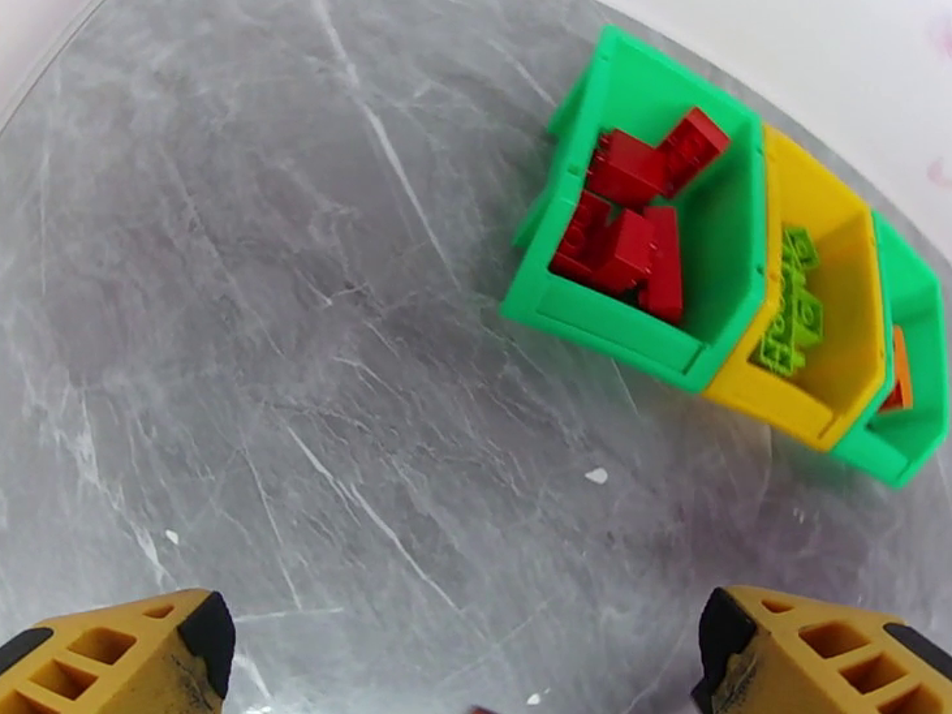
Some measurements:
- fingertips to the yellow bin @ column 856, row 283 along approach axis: 23.5cm
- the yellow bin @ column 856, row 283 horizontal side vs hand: right
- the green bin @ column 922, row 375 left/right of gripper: right
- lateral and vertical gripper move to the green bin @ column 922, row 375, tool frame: 37.0cm right, 7.7cm down
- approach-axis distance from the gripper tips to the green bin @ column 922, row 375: 22.1cm
